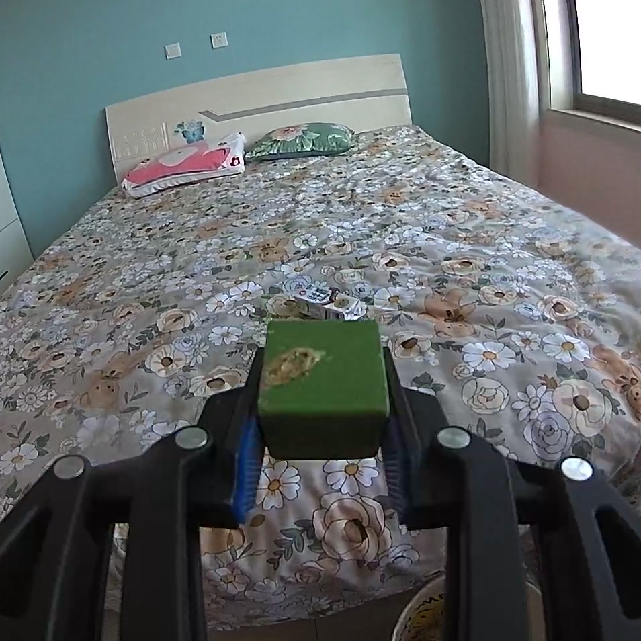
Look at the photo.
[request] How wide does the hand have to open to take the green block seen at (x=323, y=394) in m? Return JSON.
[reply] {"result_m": 0.030}
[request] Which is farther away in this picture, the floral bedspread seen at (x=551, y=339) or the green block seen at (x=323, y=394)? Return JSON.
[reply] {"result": "floral bedspread"}
